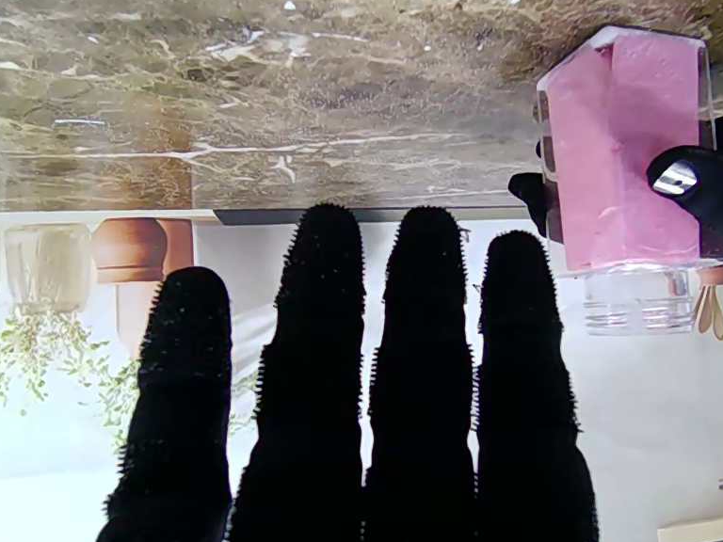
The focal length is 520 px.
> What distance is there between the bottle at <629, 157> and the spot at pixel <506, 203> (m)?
Approximately 0.353 m.
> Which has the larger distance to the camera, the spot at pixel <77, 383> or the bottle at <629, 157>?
The spot at pixel <77, 383>.
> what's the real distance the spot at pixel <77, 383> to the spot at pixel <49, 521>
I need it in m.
Approximately 0.149 m.
